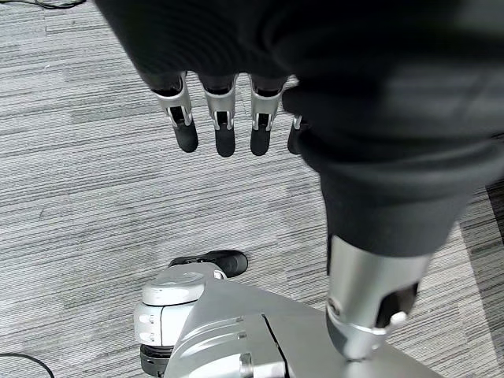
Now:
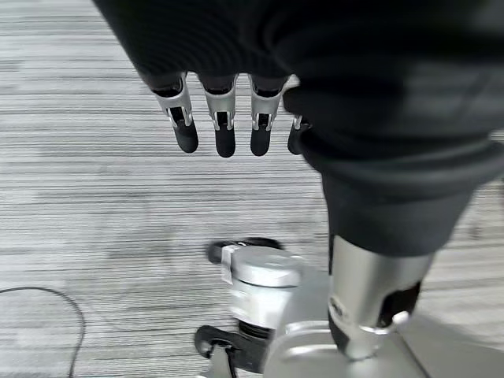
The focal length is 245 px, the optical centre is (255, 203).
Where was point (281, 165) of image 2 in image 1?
[234, 175]
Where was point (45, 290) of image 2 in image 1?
[5, 356]
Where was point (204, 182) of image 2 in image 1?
[157, 207]
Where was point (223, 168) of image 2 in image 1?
[174, 189]
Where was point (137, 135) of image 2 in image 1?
[72, 171]
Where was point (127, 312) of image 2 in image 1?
[99, 359]
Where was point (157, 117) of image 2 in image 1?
[92, 147]
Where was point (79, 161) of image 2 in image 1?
[12, 210]
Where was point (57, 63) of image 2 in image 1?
out of view
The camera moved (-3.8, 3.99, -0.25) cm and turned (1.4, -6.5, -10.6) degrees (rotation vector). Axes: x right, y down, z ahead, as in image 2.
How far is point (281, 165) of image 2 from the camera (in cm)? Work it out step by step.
Match in image 1: (234, 175)
Lens distortion: small
Without the rotation = (234, 175) rotated by (-1.4, 6.5, 10.6) degrees = (267, 180)
Parallax in y = 180 - 165 = 15 px
Pixels from centre = 180 - 203 = -23 px
Depth = (focal length * move down - pixels from centre * move ahead) / parallax = (245 * 3.99 - (-23) * (-0.25)) / 15 = (977.55 - 5.75) / 15 = 971.8 / 15 = 64.8 cm
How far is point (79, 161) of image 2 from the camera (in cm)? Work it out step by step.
Match in image 1: (12, 210)
Lens distortion: small
Without the rotation = (12, 210) rotated by (-1.4, 6.5, 10.6) degrees = (64, 177)
Parallax in y = 177 - 161 = 16 px
Pixels from centre = 177 - 203 = -26 px
Depth = (focal length * move down - pixels from centre * move ahead) / parallax = (245 * 3.99 - (-26) * (-0.25)) / 16 = (977.55 - 6.5) / 16 = 971.05 / 16 = 60.7 cm
